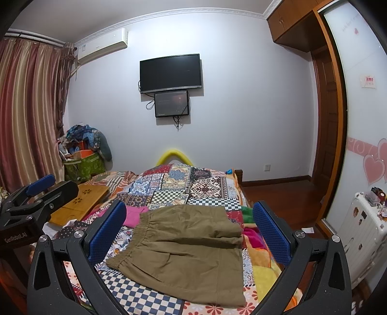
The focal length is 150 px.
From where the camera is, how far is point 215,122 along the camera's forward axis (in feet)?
5.655

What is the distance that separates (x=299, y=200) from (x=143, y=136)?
2.120m

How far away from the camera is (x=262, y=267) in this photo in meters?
0.318

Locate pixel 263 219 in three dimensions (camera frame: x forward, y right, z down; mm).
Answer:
(92, 53, 42)

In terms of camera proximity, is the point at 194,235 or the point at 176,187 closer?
the point at 194,235

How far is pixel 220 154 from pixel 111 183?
1.286m

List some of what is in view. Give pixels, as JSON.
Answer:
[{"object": "wardrobe", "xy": [363, 121]}]

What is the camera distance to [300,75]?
1440mm

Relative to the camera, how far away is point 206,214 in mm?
585

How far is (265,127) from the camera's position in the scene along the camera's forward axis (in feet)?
5.585

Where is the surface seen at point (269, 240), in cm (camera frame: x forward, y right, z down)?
(8.0, 5.4, 5.3)

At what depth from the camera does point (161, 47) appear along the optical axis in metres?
1.466

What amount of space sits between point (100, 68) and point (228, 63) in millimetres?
1744

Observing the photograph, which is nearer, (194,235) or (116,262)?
(116,262)

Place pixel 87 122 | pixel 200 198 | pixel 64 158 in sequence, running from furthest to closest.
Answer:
pixel 87 122
pixel 64 158
pixel 200 198

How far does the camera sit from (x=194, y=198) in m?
0.747

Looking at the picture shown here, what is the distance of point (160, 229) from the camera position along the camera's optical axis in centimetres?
50.0

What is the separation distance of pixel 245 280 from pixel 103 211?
0.711 m
